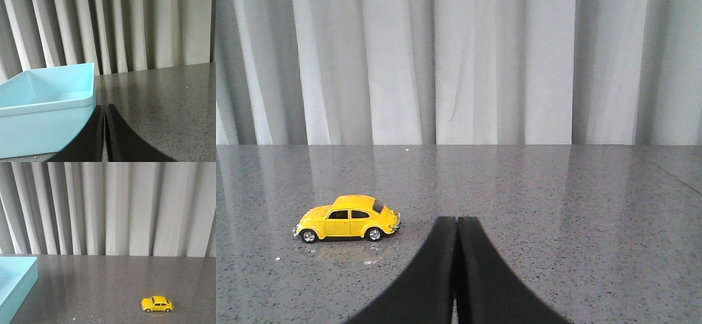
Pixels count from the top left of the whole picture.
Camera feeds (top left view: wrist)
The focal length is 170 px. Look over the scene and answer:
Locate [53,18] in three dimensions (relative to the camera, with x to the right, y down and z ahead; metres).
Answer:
(-0.244, -0.244, 0.743)

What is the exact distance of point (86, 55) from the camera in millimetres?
770

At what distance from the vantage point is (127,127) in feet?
0.271

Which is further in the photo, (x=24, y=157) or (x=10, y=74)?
(x=10, y=74)

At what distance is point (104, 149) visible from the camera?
0.310m

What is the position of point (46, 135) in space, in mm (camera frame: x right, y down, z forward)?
(-105, 107, 287)

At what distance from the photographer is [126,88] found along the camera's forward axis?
0.575m

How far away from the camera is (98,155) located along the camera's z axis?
2.55 inches

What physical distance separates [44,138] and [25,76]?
329 millimetres

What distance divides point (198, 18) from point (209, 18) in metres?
0.044

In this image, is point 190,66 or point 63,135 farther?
point 190,66

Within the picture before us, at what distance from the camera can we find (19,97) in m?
0.502

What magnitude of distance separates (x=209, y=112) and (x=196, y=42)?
18.59 inches

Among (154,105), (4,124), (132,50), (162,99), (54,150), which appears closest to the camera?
(4,124)

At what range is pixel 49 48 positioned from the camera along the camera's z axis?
741mm

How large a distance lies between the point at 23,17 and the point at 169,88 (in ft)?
2.150

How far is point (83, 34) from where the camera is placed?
0.738m

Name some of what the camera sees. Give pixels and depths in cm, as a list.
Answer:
- box (47, 105): 26.9 cm
